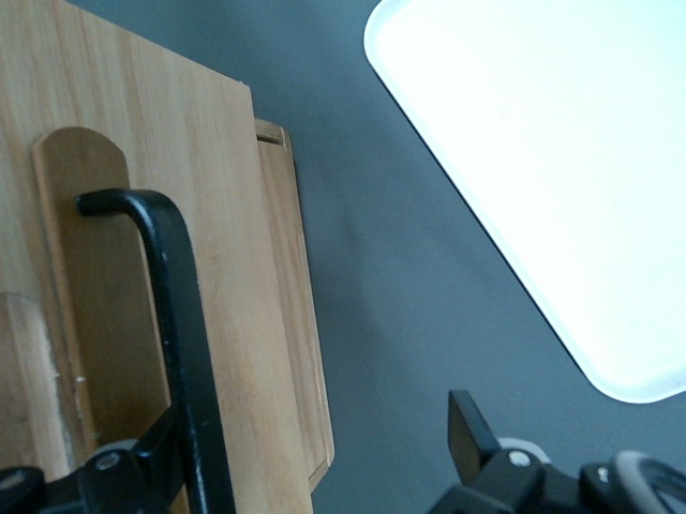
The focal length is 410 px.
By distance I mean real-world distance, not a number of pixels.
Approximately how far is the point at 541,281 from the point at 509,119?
132 mm

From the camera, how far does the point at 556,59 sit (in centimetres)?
30.9

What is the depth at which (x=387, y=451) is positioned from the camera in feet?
1.35

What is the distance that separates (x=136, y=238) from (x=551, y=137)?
30.0 cm

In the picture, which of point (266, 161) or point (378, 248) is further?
point (378, 248)

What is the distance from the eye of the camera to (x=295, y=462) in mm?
238

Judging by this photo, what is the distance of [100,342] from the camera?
0.443ft

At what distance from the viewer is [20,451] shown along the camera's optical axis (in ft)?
0.41

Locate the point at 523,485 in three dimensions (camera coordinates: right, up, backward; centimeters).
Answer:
(3.7, -4.8, -8.5)

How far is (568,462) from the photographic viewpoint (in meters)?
0.35

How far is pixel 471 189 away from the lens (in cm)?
34.2

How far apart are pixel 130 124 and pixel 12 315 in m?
0.09

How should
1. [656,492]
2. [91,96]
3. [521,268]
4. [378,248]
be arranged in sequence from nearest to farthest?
1. [656,492]
2. [91,96]
3. [521,268]
4. [378,248]

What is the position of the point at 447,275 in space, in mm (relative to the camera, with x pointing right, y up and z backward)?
(88, -16, -364)

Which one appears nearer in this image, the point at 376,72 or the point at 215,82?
the point at 215,82

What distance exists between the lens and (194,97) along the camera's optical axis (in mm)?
213

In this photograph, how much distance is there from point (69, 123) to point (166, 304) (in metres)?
0.09
